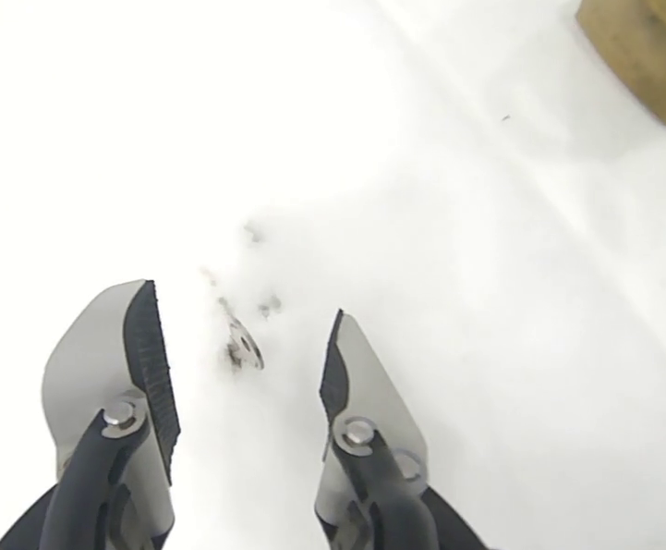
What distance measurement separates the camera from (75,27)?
0.640ft

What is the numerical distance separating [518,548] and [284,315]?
0.353 ft

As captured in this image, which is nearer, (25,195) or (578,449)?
(578,449)

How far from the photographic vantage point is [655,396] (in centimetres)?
13.6

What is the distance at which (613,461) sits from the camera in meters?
0.137

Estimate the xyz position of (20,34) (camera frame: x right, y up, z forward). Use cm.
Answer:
(-15.3, 12.1, 20.4)

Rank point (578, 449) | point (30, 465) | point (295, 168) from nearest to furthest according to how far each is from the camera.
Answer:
point (578, 449) < point (295, 168) < point (30, 465)

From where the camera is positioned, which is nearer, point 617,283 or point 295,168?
point 617,283

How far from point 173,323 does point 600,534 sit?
16.2 centimetres

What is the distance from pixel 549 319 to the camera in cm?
14.3

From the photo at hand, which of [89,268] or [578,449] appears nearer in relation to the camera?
[578,449]

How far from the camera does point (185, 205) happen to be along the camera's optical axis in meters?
0.175

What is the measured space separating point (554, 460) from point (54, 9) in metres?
0.277

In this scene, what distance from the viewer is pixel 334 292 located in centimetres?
15.8

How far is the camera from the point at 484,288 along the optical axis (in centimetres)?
14.8

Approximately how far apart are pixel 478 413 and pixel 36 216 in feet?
0.684

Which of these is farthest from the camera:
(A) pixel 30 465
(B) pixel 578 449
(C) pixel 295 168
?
(A) pixel 30 465

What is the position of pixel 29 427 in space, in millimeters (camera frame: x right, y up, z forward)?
(-151, -75, 190)

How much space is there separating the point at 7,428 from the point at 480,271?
0.230 m

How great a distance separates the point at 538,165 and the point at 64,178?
0.625 ft

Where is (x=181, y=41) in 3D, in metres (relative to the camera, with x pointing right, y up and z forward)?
(-0.061, 0.095, 0.180)

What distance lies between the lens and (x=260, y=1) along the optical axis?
17.3 centimetres

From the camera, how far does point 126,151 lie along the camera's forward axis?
184mm
